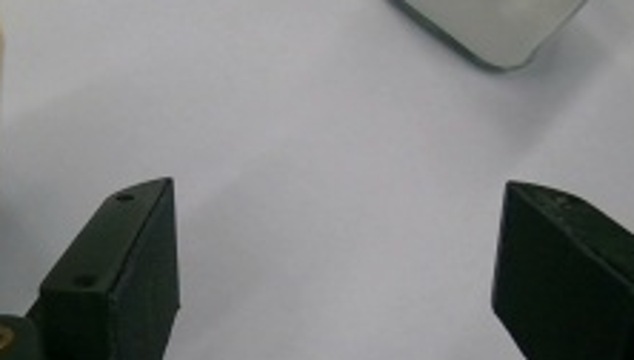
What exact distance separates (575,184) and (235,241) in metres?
0.126

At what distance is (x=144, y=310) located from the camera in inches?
3.28

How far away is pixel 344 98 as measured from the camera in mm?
212

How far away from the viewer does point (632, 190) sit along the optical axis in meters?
0.231

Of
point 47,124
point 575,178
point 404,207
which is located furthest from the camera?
point 575,178

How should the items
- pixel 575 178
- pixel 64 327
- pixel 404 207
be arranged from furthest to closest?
pixel 575 178
pixel 404 207
pixel 64 327

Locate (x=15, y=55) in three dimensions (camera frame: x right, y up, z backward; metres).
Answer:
(-0.090, 0.037, -0.181)

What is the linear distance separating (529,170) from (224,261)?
0.115 meters

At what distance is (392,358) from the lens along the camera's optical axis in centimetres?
16.6

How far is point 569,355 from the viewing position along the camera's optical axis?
3.38 inches

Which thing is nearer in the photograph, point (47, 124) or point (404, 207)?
point (47, 124)

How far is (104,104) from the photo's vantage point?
181mm

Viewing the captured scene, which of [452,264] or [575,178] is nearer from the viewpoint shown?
[452,264]

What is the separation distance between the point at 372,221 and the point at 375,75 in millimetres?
60

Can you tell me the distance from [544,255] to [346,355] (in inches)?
3.21

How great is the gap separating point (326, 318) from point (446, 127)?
0.088 meters

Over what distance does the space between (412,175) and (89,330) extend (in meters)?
0.146

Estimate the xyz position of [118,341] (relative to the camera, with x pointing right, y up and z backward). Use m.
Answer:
(-0.024, -0.019, -0.071)

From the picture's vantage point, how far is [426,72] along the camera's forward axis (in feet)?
0.757

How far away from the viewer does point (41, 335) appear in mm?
70

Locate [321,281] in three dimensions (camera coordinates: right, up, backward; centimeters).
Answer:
(0.1, -2.8, -17.2)

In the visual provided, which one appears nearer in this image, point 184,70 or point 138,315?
point 138,315

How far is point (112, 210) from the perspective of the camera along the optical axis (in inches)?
3.62
